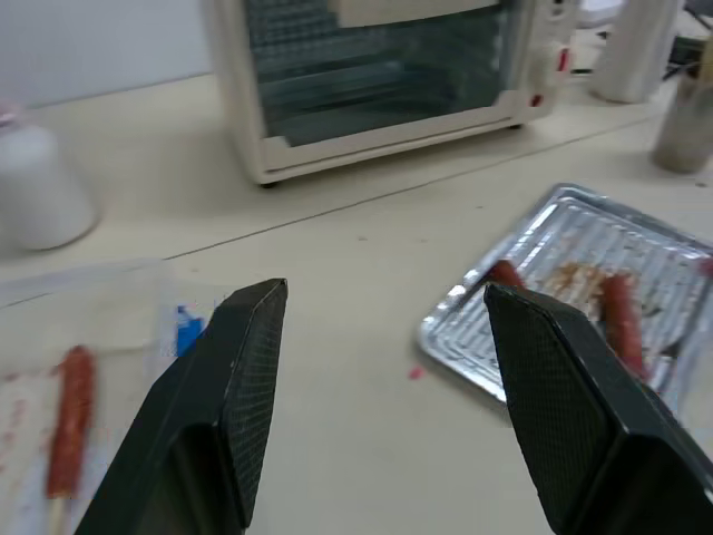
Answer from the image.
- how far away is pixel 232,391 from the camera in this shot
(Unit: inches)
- 2.5 inches, roughly.
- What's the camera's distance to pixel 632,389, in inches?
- Somewhere near 2.4 inches.
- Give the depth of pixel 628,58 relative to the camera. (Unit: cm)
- Its depth is about 50.9 centimeters.
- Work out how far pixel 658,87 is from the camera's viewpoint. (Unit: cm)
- Pixel 658,87 sits about 50.8 centimeters away.
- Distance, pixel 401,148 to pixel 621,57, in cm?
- Around 32.1 centimeters.
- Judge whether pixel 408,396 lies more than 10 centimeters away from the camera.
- Yep.
